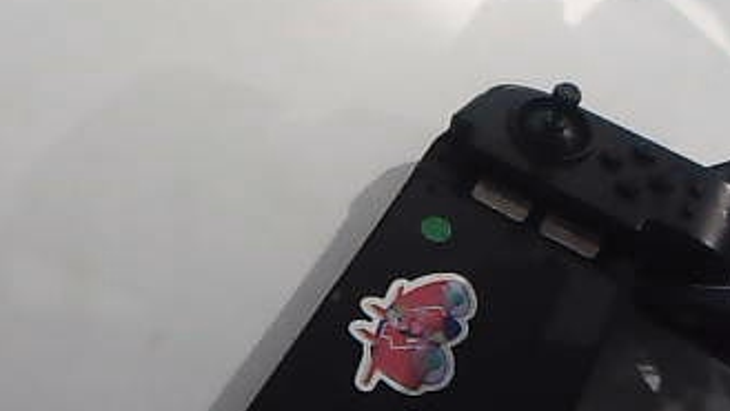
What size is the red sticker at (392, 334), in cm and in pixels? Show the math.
Real size ~ 3.6 cm
Edge pixels: (351, 334), (467, 334)
Size in the image = 467 - 351 = 116 px
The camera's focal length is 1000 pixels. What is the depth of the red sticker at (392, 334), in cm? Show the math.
Depth = focal length * real size / size in the image = 1000 * 3.6 / 116 = 31.0 cm
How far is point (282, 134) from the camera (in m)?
0.381
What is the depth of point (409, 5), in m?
0.441
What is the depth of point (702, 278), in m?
0.329
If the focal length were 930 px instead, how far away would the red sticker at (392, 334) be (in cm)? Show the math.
Depth = focal length * real size / size in the image = 930 * 3.6 / 116 = 28.9 cm
